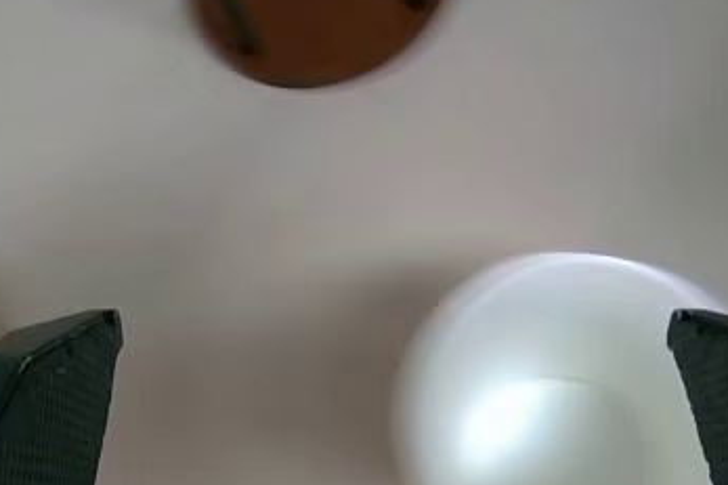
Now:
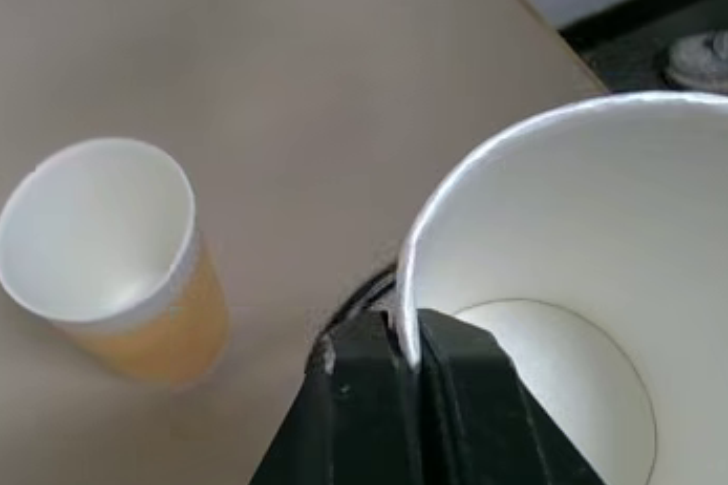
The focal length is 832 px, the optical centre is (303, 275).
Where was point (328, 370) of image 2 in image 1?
on the gripper
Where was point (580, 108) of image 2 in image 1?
moved
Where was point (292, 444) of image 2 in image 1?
on the gripper
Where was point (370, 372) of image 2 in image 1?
on the gripper
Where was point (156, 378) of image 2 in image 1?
out of view
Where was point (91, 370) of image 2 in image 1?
out of view
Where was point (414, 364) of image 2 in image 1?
on the gripper
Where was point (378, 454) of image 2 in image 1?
on the gripper
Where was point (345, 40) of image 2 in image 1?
out of view
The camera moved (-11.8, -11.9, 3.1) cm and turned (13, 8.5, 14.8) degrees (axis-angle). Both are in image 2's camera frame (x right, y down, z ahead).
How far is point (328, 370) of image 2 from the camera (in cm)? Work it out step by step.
In image 1: it moves with the camera, so can't triangulate
Depth by eye ~ 7.6 cm
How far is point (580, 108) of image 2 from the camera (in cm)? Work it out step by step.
In image 1: it moved, so can't triangulate
Depth by eye ~ 9.2 cm
